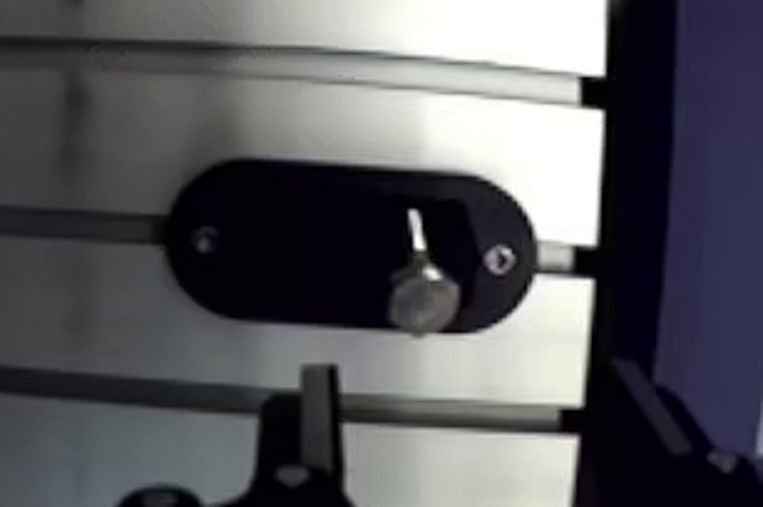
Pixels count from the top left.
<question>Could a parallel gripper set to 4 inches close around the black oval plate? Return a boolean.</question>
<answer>True</answer>
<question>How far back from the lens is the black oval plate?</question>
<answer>10.3 inches</answer>
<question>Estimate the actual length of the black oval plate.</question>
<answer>4.3 inches</answer>
